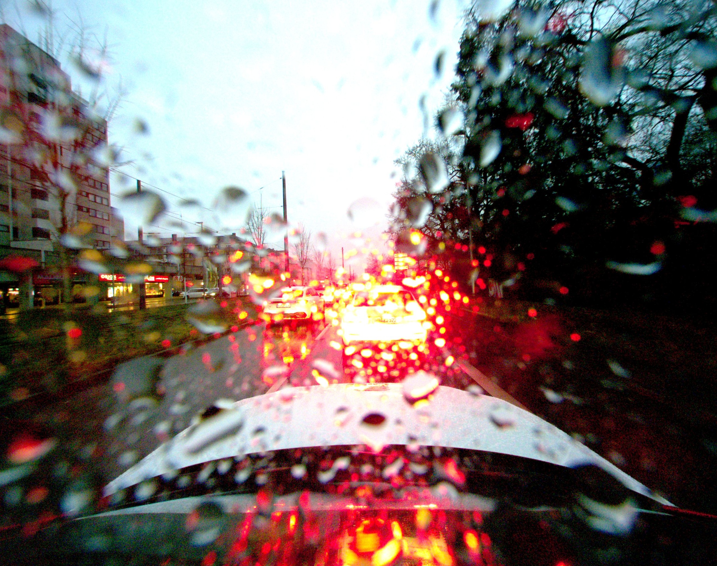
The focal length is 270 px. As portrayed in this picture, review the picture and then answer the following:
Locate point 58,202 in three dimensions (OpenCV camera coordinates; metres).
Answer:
(-6.07, -1.55, 5.35)

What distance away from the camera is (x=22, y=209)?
38.6 metres

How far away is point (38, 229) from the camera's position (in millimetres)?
38938

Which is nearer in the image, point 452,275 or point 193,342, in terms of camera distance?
point 193,342

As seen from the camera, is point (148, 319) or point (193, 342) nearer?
point (193, 342)

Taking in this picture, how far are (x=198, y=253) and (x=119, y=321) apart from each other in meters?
22.5

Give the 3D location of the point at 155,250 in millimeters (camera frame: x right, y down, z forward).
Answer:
(-25059, -3679, 32328)

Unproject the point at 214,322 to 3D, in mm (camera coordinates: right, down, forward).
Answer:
(-5336, 1456, 9614)

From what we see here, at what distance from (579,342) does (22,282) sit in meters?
49.5

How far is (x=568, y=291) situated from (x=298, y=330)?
8.68 m

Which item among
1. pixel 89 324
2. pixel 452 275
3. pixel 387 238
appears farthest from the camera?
pixel 387 238

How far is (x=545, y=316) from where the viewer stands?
6906 millimetres

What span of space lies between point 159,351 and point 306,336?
4648 mm

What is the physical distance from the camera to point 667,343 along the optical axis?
410 cm

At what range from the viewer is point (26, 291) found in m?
30.2

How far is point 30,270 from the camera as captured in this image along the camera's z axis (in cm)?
3038

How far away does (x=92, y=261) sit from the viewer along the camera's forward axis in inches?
1415

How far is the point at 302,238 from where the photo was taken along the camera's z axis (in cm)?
2546

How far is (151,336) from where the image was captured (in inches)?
291

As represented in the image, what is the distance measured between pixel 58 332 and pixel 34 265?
32935 millimetres

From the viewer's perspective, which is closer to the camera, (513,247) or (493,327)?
(493,327)

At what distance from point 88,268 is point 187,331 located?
41166 mm

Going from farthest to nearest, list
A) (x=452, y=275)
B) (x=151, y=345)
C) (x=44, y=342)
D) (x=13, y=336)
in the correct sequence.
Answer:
(x=452, y=275), (x=13, y=336), (x=44, y=342), (x=151, y=345)
